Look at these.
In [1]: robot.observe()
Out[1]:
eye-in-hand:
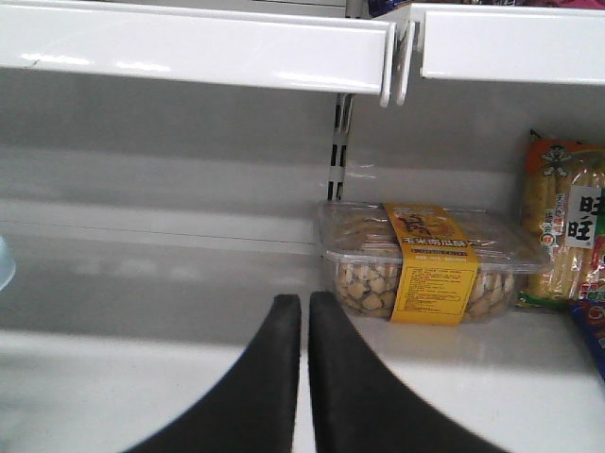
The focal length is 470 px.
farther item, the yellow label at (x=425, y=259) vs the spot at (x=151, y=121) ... spot at (x=151, y=121)
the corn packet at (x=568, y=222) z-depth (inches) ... 21
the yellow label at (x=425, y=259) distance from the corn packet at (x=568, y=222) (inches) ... 8
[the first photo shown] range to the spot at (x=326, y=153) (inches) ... 23
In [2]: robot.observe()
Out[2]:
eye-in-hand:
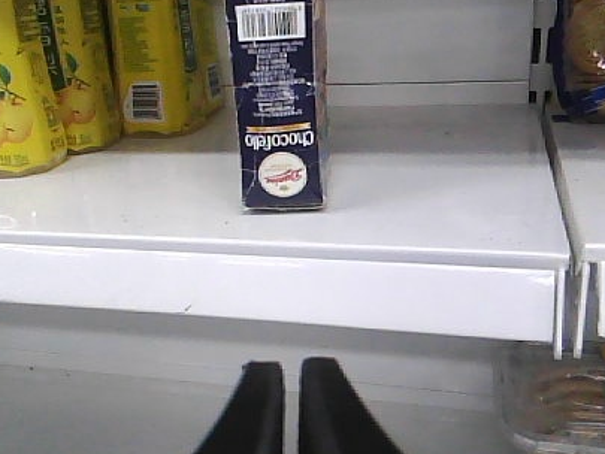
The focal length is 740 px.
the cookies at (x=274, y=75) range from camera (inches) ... 13
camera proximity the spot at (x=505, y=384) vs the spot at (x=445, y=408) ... spot at (x=505, y=384)
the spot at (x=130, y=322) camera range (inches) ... 31
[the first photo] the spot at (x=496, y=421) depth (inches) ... 15
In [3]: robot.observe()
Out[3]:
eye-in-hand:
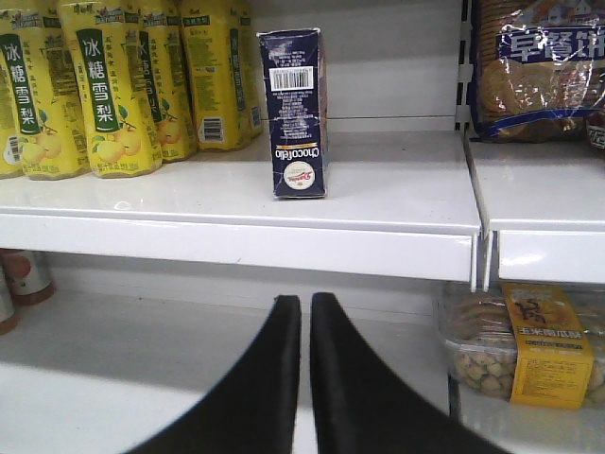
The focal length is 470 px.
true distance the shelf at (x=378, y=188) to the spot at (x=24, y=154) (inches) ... 14
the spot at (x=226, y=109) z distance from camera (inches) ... 22
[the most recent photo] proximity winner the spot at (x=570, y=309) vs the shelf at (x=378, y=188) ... shelf at (x=378, y=188)
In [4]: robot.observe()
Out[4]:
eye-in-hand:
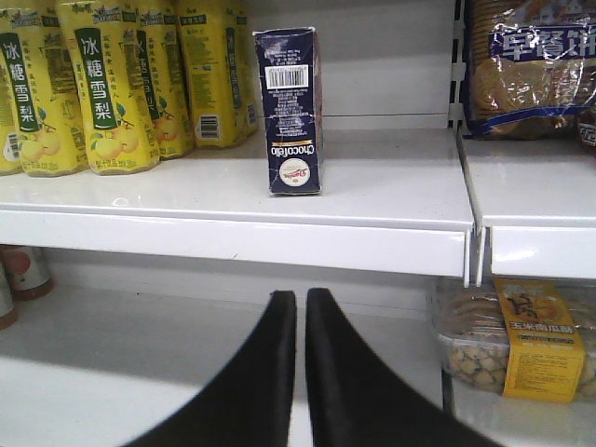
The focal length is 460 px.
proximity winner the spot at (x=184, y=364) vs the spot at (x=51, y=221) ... spot at (x=51, y=221)
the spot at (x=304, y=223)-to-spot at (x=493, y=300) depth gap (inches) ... 10
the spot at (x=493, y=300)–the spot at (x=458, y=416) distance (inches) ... 6
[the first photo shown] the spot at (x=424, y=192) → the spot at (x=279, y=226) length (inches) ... 8
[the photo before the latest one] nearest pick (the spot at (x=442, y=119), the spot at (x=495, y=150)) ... spot at (x=495, y=150)
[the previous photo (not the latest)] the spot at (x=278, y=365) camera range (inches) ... 3
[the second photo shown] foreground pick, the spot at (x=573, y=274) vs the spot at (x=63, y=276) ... spot at (x=573, y=274)
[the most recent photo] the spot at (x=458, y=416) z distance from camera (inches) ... 21
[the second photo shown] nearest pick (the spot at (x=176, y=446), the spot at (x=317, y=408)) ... spot at (x=317, y=408)
